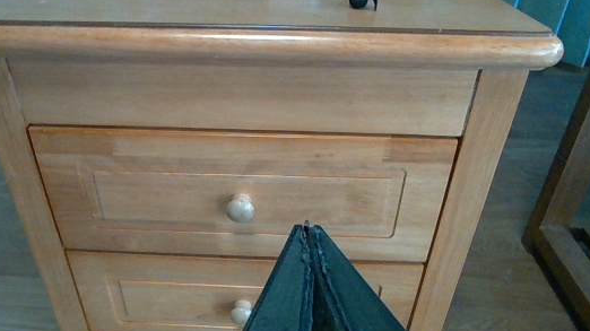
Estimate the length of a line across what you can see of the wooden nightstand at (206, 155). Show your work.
Physical span ≈ 44.4 cm
Endpoints: (5, 171), (507, 132)
Apparent span = √((507 − 5)² + (171 − 132)²) = 504 px
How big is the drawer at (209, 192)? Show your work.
Physical span ≈ 36.8 cm
Endpoints: (46, 188), (442, 200)
Apparent span = √((442 − 46)² + (200 − 188)²) = 396 px
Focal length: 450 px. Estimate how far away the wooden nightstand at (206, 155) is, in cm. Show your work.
Depth = focal length × physical span ÷ apparent span = 450 × 44.4 ÷ 504 = 39.6 cm
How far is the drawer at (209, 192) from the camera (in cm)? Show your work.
Depth = focal length × physical span ÷ apparent span = 450 × 36.8 ÷ 396 = 41.8 cm
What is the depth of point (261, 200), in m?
0.417
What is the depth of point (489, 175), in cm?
39.2
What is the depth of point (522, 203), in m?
0.945
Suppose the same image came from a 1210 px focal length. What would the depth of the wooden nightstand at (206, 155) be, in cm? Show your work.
Depth = focal length × physical span ÷ apparent span = 1210 × 44.4 ÷ 504 = 106.6 cm
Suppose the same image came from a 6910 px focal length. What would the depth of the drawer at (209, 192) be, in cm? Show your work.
Depth = focal length × physical span ÷ apparent span = 6910 × 36.8 ÷ 396 = 642.1 cm
